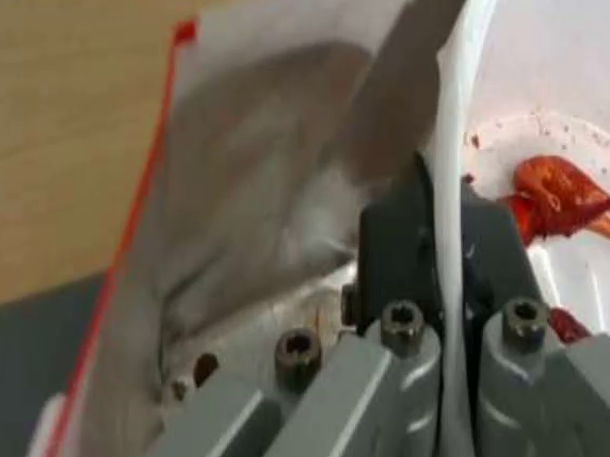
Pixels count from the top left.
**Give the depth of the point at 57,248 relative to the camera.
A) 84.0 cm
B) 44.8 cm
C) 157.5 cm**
B)

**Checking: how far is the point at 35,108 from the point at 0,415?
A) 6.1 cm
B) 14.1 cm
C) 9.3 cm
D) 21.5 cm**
D)

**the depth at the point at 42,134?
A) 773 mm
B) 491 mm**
B)

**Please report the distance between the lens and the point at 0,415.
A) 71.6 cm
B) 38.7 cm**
B)

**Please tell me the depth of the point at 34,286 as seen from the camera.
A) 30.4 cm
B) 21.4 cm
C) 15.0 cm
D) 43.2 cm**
D)

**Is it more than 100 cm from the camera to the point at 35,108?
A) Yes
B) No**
B)

